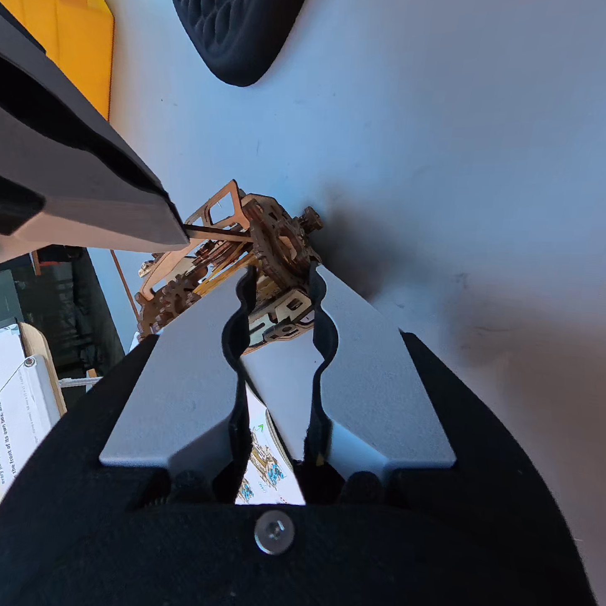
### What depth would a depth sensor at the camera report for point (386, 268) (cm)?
The camera is 15.9cm from point (386, 268).

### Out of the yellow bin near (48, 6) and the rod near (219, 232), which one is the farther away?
Farther: the yellow bin

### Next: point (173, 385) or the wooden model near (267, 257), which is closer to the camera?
Looks like point (173, 385).

